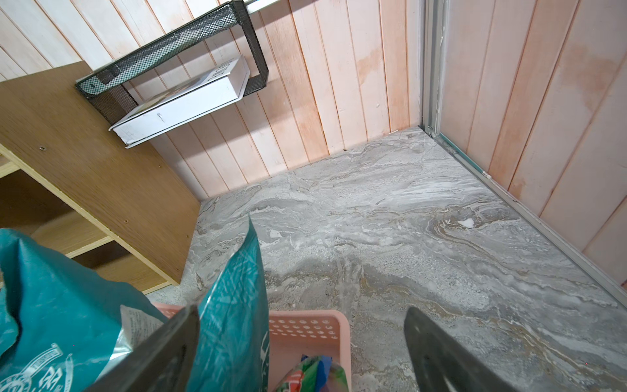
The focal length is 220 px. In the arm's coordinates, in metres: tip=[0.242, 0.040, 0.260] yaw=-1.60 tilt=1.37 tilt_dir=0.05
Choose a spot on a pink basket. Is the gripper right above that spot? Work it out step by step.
Pink basket: at (310, 332)
Where the gripper would land: below the picture
Offset right in the picture: about -0.067 m
Offset up in the picture: about 0.077 m
Picture right, in the arm's axes = (cos(yaw), sin(yaw)) = (cos(-1.60), sin(-1.60)) = (-0.029, -1.000)
Picture up, in the arm's axes = (-sin(yaw), cos(yaw)) = (1.000, -0.029)
Move = offset right * picture right + offset up * picture up = -0.067 * (-0.029, -1.000) + 0.077 * (1.000, -0.029) = (0.079, 0.065) m
New position = tip + move = (0.242, 0.040) + (0.079, 0.065) = (0.321, 0.105) m
Length of the move = sqrt(0.079^2 + 0.065^2) = 0.102 m
Lined up (within 0.02 m)? 0.102 >= 0.02, so no
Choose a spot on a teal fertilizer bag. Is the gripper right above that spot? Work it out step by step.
Teal fertilizer bag: at (75, 320)
Where the gripper would land: below the picture
Offset right in the picture: about -0.222 m
Offset up in the picture: about 0.040 m
Picture right, in the arm's axes = (cos(yaw), sin(yaw)) = (cos(-1.60), sin(-1.60)) = (-0.029, -1.000)
Picture up, in the arm's axes = (-sin(yaw), cos(yaw)) = (1.000, -0.029)
Move = offset right * picture right + offset up * picture up = -0.222 * (-0.029, -1.000) + 0.040 * (1.000, -0.029) = (0.046, 0.221) m
New position = tip + move = (0.242, 0.040) + (0.046, 0.221) = (0.288, 0.261) m
Length of the move = sqrt(0.046^2 + 0.221^2) = 0.226 m
Lined up (within 0.02 m)? 0.226 >= 0.02, so no
